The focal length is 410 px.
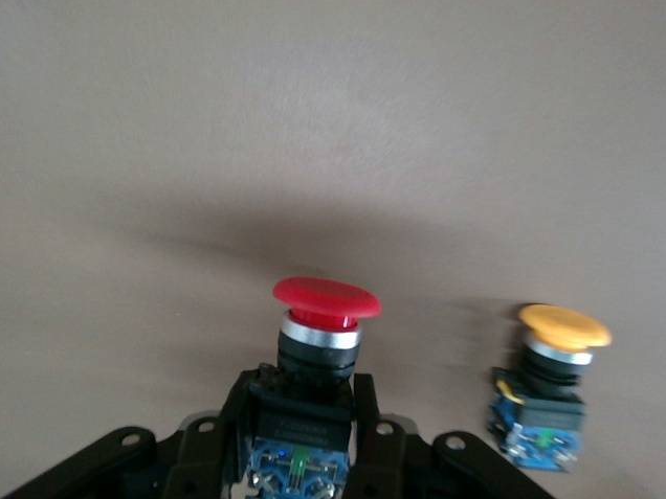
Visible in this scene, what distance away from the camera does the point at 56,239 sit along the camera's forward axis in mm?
207

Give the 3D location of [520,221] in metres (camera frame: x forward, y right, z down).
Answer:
(0.209, 0.098, -0.015)

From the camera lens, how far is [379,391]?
22.5 centimetres

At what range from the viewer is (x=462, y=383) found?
22.5cm

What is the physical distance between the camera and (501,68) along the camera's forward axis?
0.196 meters

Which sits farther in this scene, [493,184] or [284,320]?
[493,184]

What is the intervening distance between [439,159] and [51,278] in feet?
0.687

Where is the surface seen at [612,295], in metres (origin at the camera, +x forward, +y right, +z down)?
(0.217, 0.152, 0.025)

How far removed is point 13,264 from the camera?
20.9 centimetres

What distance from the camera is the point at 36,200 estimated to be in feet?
0.668

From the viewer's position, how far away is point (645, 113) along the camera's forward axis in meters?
0.200

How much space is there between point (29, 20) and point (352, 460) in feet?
0.782

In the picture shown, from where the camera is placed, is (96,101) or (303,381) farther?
(96,101)

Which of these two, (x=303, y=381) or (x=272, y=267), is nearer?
(x=303, y=381)

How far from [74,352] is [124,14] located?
174 millimetres

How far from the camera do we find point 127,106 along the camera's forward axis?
196 millimetres

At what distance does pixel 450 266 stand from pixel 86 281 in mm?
191
